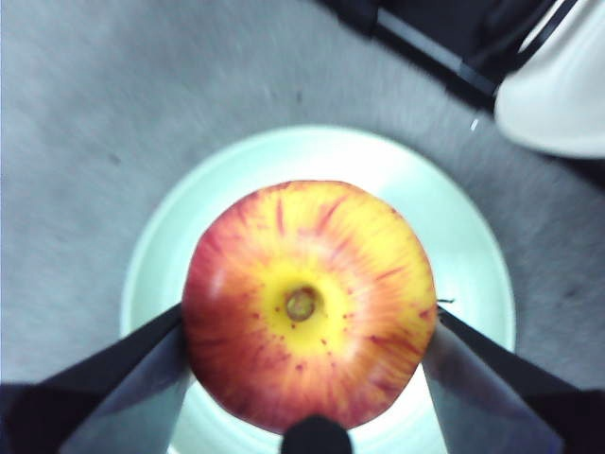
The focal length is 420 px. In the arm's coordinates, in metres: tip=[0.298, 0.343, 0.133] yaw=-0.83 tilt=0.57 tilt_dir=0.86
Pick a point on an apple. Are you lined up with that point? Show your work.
Apple: at (309, 300)
Going straight down, the gripper lands at: (309, 308)
Gap right in the image ≈ 0.002 m
Gap up in the image ≈ 0.002 m
Image right, in the arm's axes = (cos(yaw), sin(yaw)) = (cos(-0.83), sin(-0.83)) = (0.675, -0.738)
Image up, in the arm's axes = (-sin(yaw), cos(yaw)) = (0.738, 0.675)
Move = gap right × image right + gap up × image up = 0.002 × (0.675, -0.738) + 0.002 × (0.738, 0.675) = (0.003, 0.000) m
New position = tip + move = (0.298, 0.343) + (0.003, 0.000) = (0.301, 0.343) m
Distance to move = √(0.003² + 0.000²) = 0.003 m
Lined up (within 0.02 m)? 0.003 < 0.02, so yes
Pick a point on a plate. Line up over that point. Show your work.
Plate: at (455, 234)
Going straight down, the gripper lands at: (309, 308)
Gap right in the image ≈ 0.073 m
Gap up in the image ≈ 0.041 m
Image right, in the arm's axes = (cos(yaw), sin(yaw)) = (cos(-0.83), sin(-0.83)) = (0.675, -0.738)
Image up, in the arm's axes = (-sin(yaw), cos(yaw)) = (0.738, 0.675)
Move = gap right × image right + gap up × image up = 0.073 × (0.675, -0.738) + 0.041 × (0.738, 0.675) = (0.080, -0.026) m
New position = tip + move = (0.298, 0.343) + (0.080, -0.026) = (0.378, 0.317) m
Distance to move = √(0.080² + (-0.026)²) = 0.084 m
Lined up before moving (within 0.02 m)? 0.084 ≥ 0.02, so no
